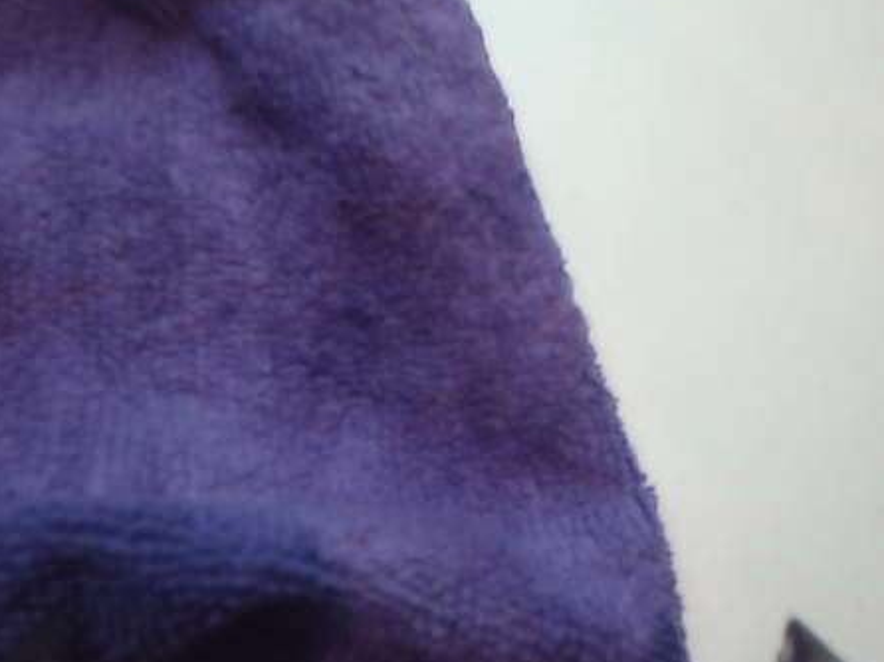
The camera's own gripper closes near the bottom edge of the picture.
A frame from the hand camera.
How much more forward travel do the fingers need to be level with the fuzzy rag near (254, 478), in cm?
Looks like 3.3 cm.

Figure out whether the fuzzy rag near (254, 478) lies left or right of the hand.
Left for the fuzzy rag near (254, 478).

